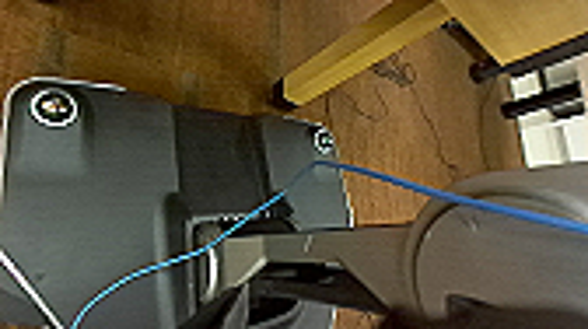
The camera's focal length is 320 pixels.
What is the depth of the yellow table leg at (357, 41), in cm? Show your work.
True size ~ 9.7 cm
Edge pixels: (351, 30), (370, 63)
Apparent size = sqrt((370 - 351)**2 + (63 - 30)**2) = 38 px
Distance from the camera = focal length * true size / apparent size = 320 * 9.7 / 38 = 81.7 cm
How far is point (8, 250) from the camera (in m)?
0.384
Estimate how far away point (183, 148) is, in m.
0.598
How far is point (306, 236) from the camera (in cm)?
33.7
